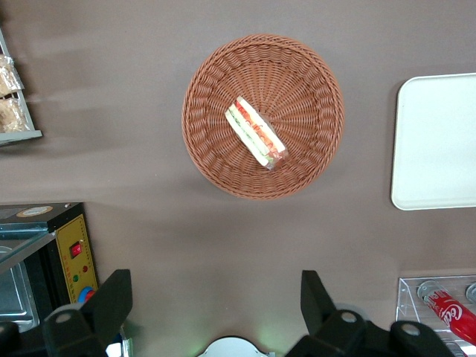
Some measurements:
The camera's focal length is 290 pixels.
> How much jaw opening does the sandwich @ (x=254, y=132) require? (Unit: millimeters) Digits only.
53
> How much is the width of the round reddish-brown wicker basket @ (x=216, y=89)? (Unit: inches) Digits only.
11.5
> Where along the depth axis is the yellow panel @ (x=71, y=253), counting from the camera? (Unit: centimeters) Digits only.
57.5
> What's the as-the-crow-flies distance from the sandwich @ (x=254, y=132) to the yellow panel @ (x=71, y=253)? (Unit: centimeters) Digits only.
43.7
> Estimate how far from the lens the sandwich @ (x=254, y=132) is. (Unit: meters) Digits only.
0.488
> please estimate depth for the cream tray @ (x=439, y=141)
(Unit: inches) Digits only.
22.6
